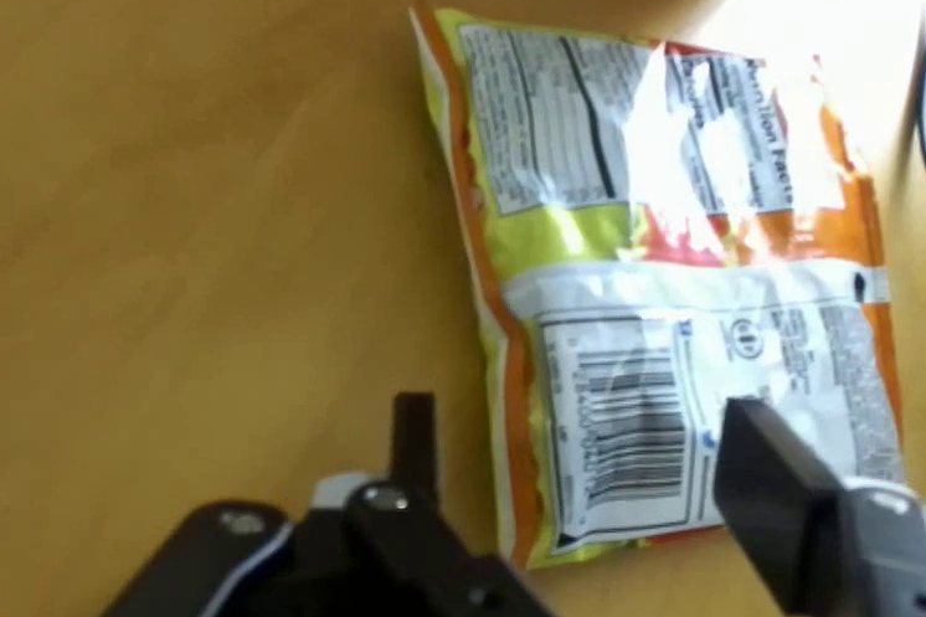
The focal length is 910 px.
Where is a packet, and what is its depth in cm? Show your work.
Location: (663, 184)
Edge pixels: (631, 39), (713, 525)
Span in pixels = sqrt((713 - 631)^2 + (525 - 39)^2) = 493 px
Real span ≈ 11.4 cm
Depth = focal length * real span / span in pixels = 910 * 11.4 / 493 = 21.0 cm
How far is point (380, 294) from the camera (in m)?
0.193
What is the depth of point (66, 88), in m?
0.174
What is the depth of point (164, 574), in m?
0.105
